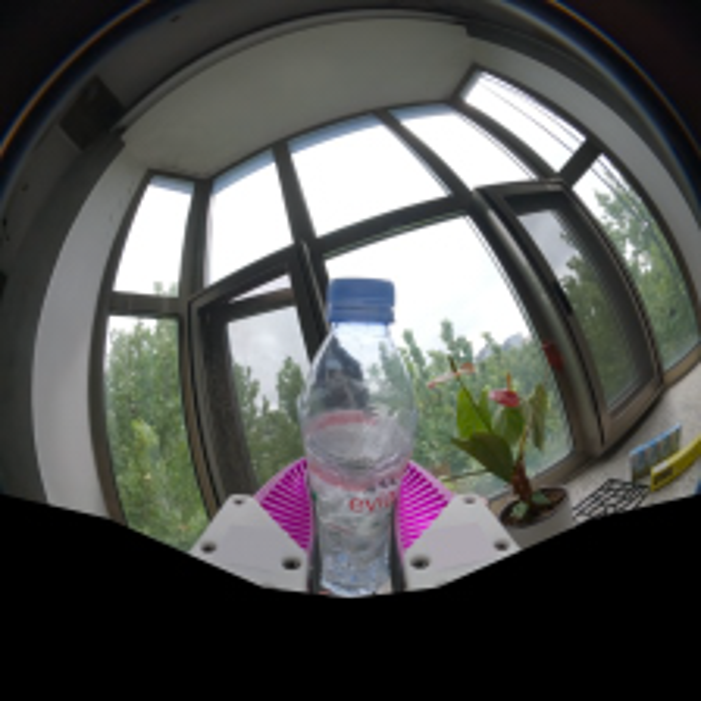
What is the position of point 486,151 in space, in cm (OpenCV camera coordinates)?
(74.7, -108.9, 105.5)

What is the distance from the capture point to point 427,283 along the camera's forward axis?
93.6 cm

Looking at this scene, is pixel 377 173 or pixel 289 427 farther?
pixel 377 173

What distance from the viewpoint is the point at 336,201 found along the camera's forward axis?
3.771ft

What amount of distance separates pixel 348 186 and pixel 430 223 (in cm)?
46.6

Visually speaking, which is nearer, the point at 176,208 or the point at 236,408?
the point at 236,408

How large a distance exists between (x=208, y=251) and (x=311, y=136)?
3.325 ft

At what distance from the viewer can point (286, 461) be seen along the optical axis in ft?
2.790

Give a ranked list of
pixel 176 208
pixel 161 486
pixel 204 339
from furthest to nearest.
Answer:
1. pixel 176 208
2. pixel 204 339
3. pixel 161 486

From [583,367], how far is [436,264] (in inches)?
25.70

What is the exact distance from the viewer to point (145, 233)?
1048 millimetres

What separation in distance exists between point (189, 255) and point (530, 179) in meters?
1.718

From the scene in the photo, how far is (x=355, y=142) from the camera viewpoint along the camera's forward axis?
1270 mm

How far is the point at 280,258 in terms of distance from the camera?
96.6 cm

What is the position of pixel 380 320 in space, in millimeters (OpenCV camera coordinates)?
(11, -11, 102)

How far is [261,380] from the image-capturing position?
0.949m

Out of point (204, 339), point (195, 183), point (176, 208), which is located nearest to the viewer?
point (204, 339)

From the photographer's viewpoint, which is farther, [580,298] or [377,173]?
[377,173]

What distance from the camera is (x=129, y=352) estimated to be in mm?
849

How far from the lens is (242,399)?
0.946 meters

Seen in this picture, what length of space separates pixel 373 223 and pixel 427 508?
109.8 cm

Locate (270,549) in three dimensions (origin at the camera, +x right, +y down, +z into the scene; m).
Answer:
(-0.025, 0.062, 0.065)

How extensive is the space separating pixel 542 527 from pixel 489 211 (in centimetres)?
101.9
